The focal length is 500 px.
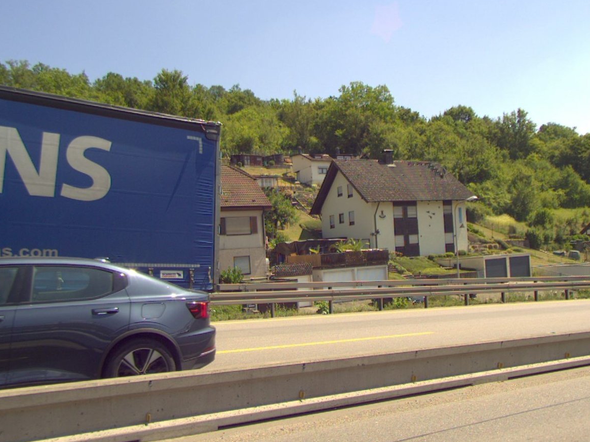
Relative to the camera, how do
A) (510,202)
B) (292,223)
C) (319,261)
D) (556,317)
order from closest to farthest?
(556,317) < (319,261) < (292,223) < (510,202)

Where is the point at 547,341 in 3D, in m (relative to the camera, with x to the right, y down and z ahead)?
(3.54, 1.63, 6.97)

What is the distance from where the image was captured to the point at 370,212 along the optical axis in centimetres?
4901

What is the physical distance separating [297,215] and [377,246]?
588 inches

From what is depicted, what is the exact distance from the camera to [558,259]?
5043cm

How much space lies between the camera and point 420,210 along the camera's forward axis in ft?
170

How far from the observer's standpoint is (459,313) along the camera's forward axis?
1354 cm

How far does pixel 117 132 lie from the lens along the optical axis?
26.4 ft

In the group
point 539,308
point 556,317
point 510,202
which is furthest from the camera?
point 510,202

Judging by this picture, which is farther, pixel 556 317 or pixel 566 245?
pixel 566 245

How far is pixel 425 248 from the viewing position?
51.7 m

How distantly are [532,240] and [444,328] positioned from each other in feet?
200

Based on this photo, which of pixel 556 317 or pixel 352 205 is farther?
pixel 352 205

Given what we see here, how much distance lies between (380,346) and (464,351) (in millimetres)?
2424

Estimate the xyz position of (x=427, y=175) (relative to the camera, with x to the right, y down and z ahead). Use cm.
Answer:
(1446, -472, 5511)

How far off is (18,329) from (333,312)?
9956 mm

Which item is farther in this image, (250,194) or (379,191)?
(379,191)

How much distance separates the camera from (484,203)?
79214 millimetres

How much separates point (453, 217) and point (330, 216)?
13069 millimetres

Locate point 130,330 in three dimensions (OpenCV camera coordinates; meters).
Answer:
(-1.62, 1.04, 4.82)

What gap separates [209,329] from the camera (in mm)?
5174

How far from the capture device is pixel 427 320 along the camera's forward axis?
11973mm

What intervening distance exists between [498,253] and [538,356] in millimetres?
40531
